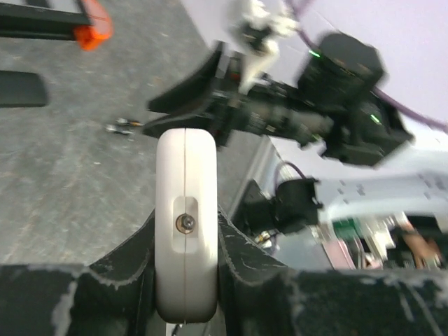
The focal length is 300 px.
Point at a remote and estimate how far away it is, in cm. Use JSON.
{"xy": [186, 175], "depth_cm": 8.6}
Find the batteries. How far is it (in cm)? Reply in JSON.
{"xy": [122, 126], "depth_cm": 42.5}
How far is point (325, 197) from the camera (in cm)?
49.2
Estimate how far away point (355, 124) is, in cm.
31.8
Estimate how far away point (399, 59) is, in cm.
61.8
